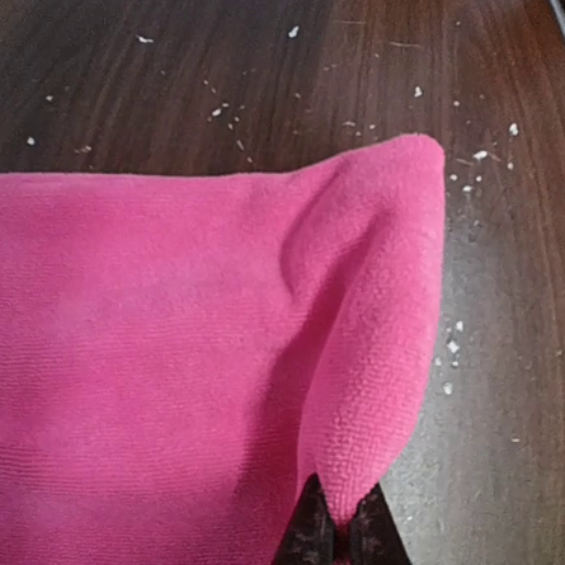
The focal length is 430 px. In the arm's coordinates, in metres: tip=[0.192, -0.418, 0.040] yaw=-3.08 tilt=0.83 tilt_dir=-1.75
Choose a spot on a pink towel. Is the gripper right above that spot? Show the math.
Pink towel: at (152, 349)
Where the gripper would land: (315, 480)
Error right in the picture: about -0.050 m
Error up in the picture: about 0.035 m
Picture right, in the arm's axes = (cos(yaw), sin(yaw)) = (cos(-3.08), sin(-3.08)) = (-0.998, -0.062)
Picture up, in the arm's axes = (-sin(yaw), cos(yaw)) = (0.062, -0.998)
Move = error right * picture right + error up * picture up = -0.050 * (-0.998, -0.062) + 0.035 * (0.062, -0.998) = (0.052, -0.032) m
Target = tip + move = (0.192, -0.418) + (0.052, -0.032) = (0.244, -0.450) m
Length of the move = sqrt(0.052^2 + (-0.032)^2) = 0.061 m
Lined up (within 0.02 m)? 0.061 >= 0.02, so no
